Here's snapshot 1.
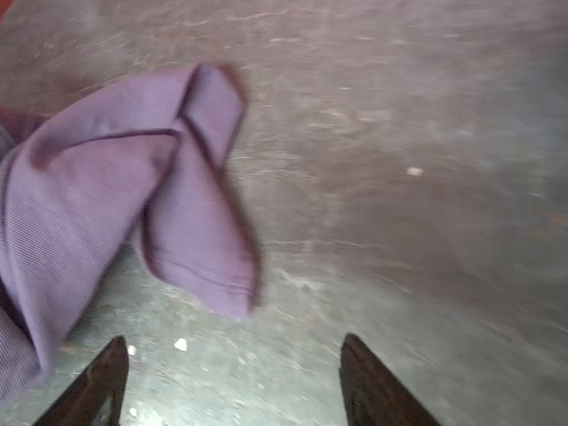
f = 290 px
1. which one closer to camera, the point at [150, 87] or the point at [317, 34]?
Should be the point at [150, 87].
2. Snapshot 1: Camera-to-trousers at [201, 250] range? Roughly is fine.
I'd estimate 25 cm.
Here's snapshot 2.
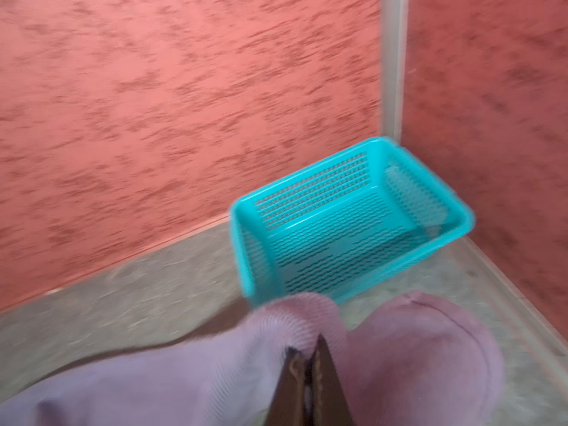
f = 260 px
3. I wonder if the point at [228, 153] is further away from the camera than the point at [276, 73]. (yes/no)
Yes.
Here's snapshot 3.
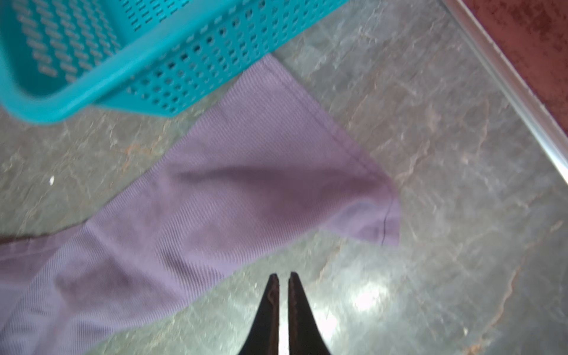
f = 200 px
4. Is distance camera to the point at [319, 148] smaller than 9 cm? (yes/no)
No.
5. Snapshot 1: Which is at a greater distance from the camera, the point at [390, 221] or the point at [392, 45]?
It's the point at [392, 45].
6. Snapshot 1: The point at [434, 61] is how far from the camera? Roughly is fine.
About 29 cm from the camera.
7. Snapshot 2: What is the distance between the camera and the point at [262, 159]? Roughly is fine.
Looks like 60 cm.
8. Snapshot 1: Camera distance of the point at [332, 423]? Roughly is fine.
About 23 cm from the camera.
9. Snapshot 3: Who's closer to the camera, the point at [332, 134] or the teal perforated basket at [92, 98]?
The teal perforated basket at [92, 98], it seems.
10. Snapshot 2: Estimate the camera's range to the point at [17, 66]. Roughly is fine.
Roughly 39 cm.
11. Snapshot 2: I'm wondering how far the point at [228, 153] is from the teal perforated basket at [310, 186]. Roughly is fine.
About 19 cm.
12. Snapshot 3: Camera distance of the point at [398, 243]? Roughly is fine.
Roughly 18 cm from the viewpoint.
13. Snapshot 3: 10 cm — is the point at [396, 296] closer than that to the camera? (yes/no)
No.
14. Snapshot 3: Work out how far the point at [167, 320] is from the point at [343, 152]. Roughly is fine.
About 23 cm apart.
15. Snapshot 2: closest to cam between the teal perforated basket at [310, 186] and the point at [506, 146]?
The point at [506, 146] is in front.
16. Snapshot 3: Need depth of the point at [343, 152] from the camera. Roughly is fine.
I'd estimate 19 cm.
